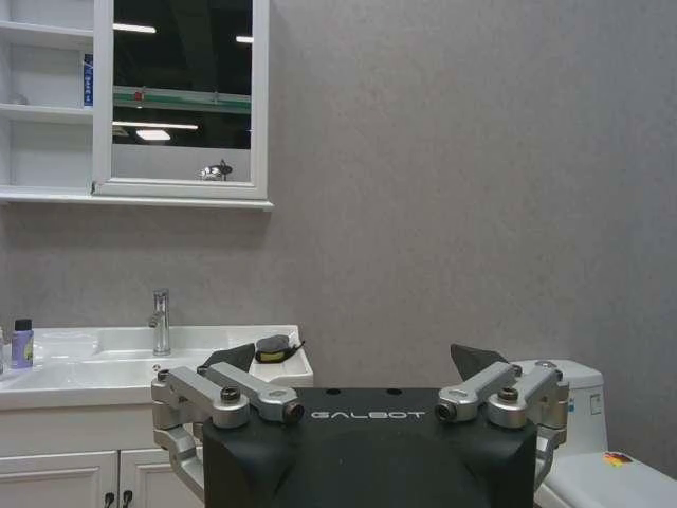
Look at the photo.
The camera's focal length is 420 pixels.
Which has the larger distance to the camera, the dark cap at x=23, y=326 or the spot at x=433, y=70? the spot at x=433, y=70
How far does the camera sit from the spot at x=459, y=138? around 142.7 cm
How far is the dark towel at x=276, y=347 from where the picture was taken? around 112.8 cm
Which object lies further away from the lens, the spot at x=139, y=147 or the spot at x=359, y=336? the spot at x=359, y=336
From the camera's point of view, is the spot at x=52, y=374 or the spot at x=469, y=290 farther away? the spot at x=469, y=290
